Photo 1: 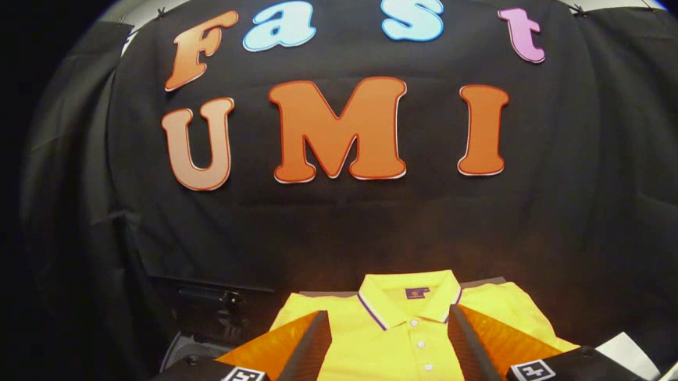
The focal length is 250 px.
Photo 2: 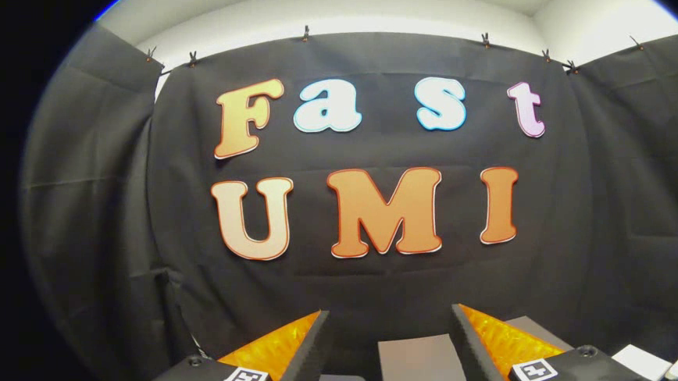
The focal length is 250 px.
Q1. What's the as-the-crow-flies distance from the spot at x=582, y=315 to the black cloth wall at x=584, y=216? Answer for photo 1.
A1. Approximately 654 millimetres

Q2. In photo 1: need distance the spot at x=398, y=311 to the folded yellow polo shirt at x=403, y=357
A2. Approximately 102 millimetres

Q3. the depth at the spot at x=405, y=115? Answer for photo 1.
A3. Approximately 720 millimetres

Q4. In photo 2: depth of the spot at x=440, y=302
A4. Approximately 850 millimetres

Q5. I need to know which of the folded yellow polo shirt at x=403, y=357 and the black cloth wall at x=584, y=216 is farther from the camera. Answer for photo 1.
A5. The black cloth wall

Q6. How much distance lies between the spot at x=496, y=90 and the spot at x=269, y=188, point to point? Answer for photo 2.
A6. Approximately 1101 millimetres

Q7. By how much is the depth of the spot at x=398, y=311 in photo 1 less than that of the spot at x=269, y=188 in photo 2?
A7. 563 millimetres

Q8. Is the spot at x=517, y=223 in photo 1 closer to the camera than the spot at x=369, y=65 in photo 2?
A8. Yes

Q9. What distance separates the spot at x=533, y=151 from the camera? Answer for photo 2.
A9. Approximately 877 millimetres

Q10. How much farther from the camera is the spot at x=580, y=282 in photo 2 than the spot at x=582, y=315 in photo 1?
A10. 124 millimetres

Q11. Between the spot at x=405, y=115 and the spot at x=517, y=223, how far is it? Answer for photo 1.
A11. Approximately 637 millimetres

